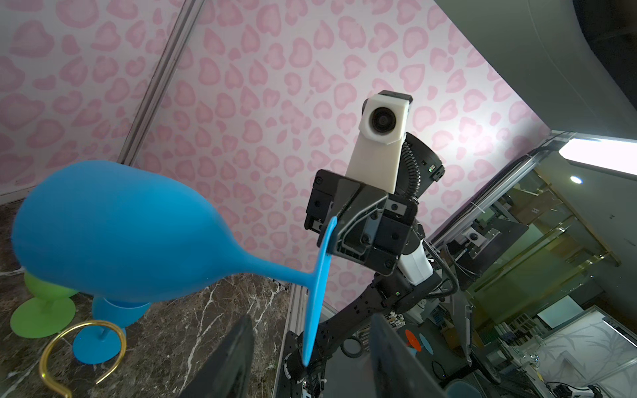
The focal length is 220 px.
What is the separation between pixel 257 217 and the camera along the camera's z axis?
33.11 inches

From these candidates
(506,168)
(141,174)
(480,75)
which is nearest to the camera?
(141,174)

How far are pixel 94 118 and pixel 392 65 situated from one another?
0.823 meters

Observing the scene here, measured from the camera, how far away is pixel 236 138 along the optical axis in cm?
74.6

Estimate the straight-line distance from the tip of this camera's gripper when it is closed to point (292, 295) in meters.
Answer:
0.804

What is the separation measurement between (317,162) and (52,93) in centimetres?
63.5

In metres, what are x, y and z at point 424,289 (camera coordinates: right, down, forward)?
(0.238, 0.175, 0.459)

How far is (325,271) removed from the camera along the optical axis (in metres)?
0.122

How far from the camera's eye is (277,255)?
890 millimetres

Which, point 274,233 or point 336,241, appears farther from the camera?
point 274,233

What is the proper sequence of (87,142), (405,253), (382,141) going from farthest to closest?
(87,142) > (405,253) > (382,141)

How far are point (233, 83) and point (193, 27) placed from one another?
0.165 metres

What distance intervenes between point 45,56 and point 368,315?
801mm

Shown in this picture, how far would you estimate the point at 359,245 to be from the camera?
0.195m

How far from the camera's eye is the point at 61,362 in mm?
366

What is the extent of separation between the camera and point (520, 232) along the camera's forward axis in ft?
2.020

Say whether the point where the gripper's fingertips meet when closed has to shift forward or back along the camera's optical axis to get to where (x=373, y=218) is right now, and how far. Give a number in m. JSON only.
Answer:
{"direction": "forward", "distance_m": 0.100}

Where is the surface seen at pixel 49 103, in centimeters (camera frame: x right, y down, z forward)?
(-53.9, -18.5, 46.1)

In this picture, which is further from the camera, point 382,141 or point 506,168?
point 506,168

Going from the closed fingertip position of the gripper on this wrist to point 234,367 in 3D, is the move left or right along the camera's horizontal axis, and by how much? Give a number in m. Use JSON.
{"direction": "left", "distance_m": 0.023}

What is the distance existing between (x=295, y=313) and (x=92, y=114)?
2.614 ft

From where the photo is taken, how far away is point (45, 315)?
1.273 ft

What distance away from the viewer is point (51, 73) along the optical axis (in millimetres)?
432

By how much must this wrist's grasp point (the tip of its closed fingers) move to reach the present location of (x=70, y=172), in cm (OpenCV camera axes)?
(-12.2, -6.4, 2.0)

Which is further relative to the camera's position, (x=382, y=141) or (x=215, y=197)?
(x=215, y=197)

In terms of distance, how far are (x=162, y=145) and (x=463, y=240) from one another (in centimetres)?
108.5

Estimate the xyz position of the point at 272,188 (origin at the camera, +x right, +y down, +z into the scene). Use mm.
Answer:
(-133, -34, 802)
